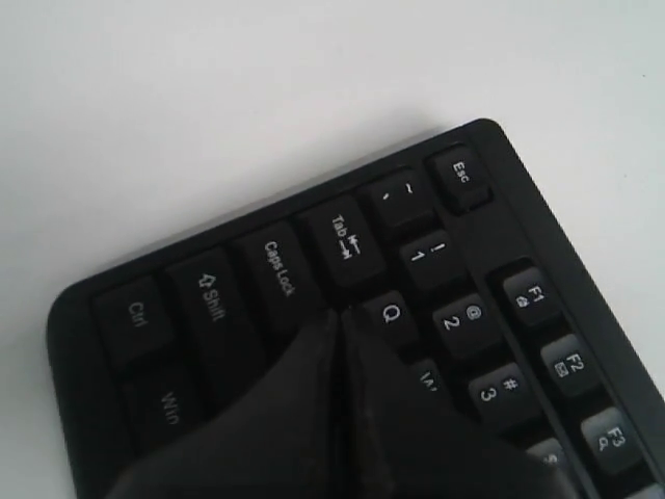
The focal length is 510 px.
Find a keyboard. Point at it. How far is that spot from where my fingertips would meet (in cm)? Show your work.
Where the fingertips would meet: at (338, 373), depth ≈ 12.0 cm
Keyboard: at (437, 238), depth ≈ 13.7 cm
Ahead = object depth - fingertip depth = 13.7 - 12.0 = 1.7 cm
Right of the fingertips ≈ 2.7 cm
Down from the fingertips ≈ -3.1 cm
Straight-line distance = sqrt(ahead^2 + right^2 + down^2) = sqrt(1.7^2 + 2.7^2 + (-3.1)^2) = 4.4 cm
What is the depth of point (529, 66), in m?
0.181
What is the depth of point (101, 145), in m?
0.162
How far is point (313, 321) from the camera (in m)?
0.106
